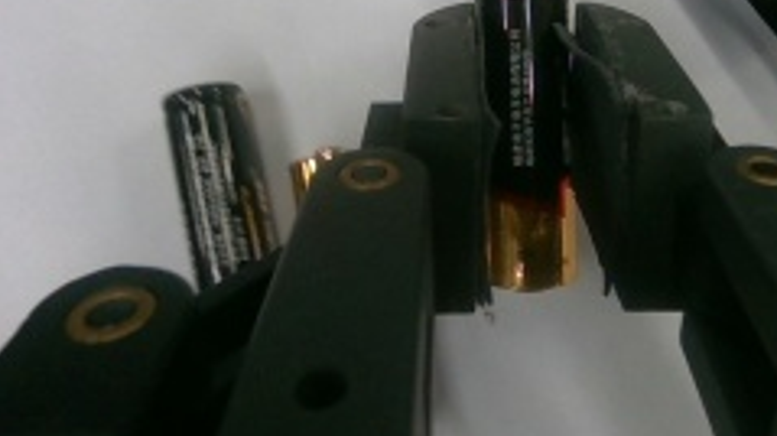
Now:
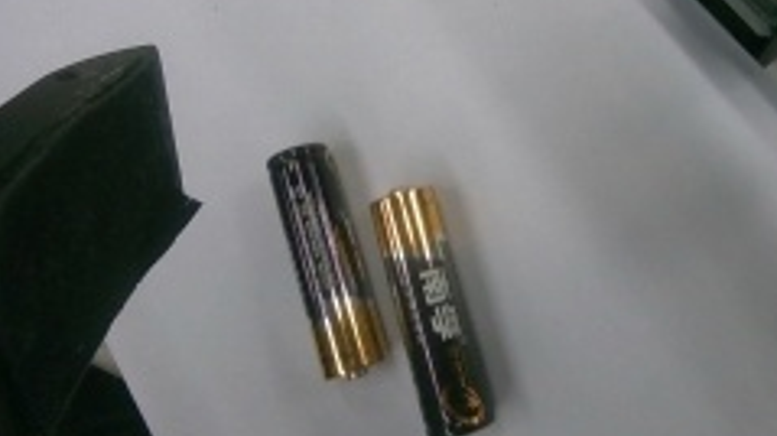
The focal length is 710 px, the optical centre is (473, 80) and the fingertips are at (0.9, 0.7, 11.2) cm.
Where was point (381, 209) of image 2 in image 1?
[304, 172]
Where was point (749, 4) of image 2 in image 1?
out of view
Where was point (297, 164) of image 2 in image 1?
[201, 106]
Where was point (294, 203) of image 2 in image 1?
[192, 155]
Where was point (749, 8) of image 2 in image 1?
out of view
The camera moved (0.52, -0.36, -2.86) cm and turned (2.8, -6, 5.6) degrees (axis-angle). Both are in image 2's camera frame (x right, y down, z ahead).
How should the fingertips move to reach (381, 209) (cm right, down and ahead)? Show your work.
Same point in image 1: (304, 172)
Lens distortion: small, but the point shifts too little to triangulate reliably
Estimated depth ≈ 15.0 cm
Right of the camera = (x - centre x) · depth / focal length = (381 - 473) · 15.0 / 710 = -1.9 cm
Down from the camera = (y - centre y) · depth / focal length = (209 - 80) · 15.0 / 710 = 2.7 cm
Offset = (right, down, depth) - fingertips = (-1.9, 2.7, 15.0) - (0.9, 0.7, 11.2) = (-2.8, 2.0, 3.8) cm
Between the fingers? no
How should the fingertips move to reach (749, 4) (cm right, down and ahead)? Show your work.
Same point in image 1: out of view, so can't triangulate
Estimated depth ≈ 12.4 cm
Right of the camera = (x - centre x) · depth / focal length = (749 - 473) · 12.4 / 710 = 4.8 cm
Down from the camera = (y - centre y) · depth / focal length = (4 - 80) · 12.4 / 710 = -1.3 cm
Offset = (right, down, depth) - fingertips = (4.8, -1.3, 12.4) - (0.9, 0.7, 11.2) = (3.9, -2.0, 1.2) cm
Between the fingers? no
